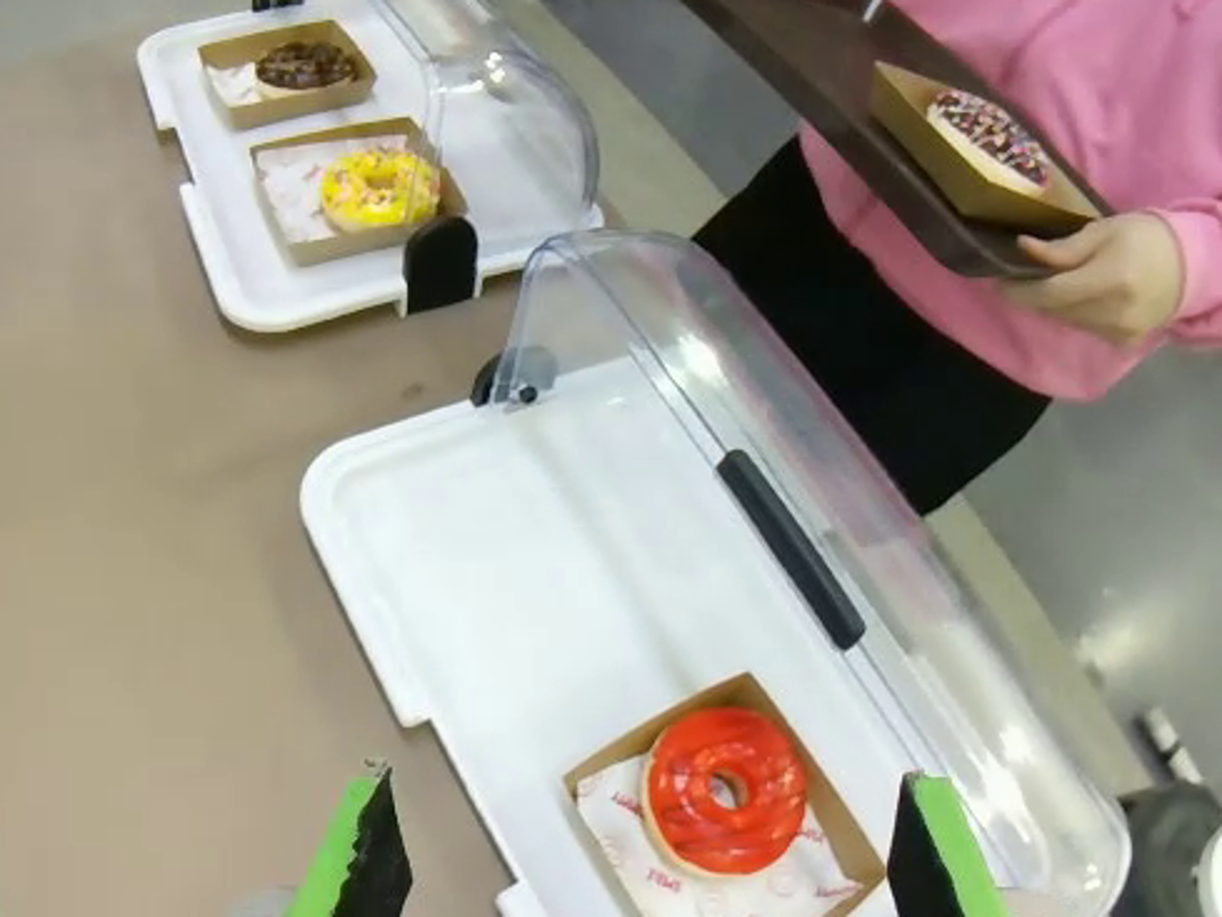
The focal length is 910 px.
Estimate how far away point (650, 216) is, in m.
2.145
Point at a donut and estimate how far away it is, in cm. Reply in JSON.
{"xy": [708, 833], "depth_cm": 45.2}
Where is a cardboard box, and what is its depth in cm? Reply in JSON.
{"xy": [858, 858], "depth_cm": 47.4}
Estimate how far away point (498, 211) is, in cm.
67.1
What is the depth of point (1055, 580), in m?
1.920
